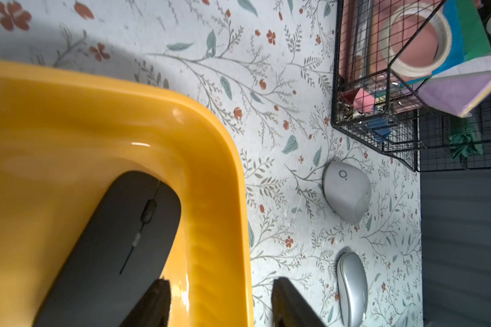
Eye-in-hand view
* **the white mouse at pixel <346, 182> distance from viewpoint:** 28.3 cm
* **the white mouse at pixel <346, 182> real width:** 7.8 cm
